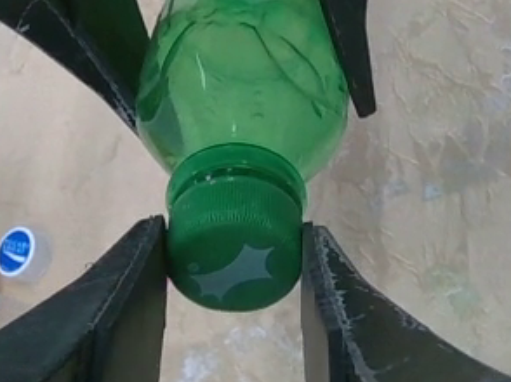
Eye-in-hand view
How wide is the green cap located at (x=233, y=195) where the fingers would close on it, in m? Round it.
~0.03 m.

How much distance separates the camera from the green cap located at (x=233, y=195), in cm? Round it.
~14 cm.

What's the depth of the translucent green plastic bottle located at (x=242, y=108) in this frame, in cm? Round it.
~16 cm.

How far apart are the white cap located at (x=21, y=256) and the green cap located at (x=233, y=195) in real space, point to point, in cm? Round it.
~29 cm.

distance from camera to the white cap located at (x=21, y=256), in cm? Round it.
~39 cm.

